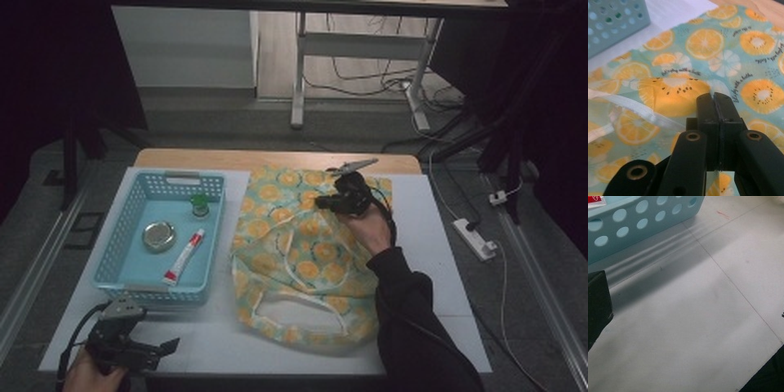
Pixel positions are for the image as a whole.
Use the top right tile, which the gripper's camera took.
(1) I'm trying to tell which is farther from the camera, the spot at (756, 157) or the bag located at (752, 69).
Solution: the bag located at (752, 69)
(2) Tell me the distance from the viewpoint to the spot at (685, 22).
Solution: ~28.7 centimetres
(3) Less than 30 centimetres from the camera: is that where the spot at (600, 139) is? (yes/no)
Solution: yes
(4) Estimate the real-world distance between the spot at (685, 22) and the spot at (600, 139).
Solution: ~21.1 centimetres
(5) With the spot at (747, 180) as zero, what's the depth of the spot at (781, 110)?
Solution: ~11.4 centimetres
(6) What is the direct line distance between the spot at (781, 110) and the bag located at (752, 69)?
Solution: ~6.0 centimetres
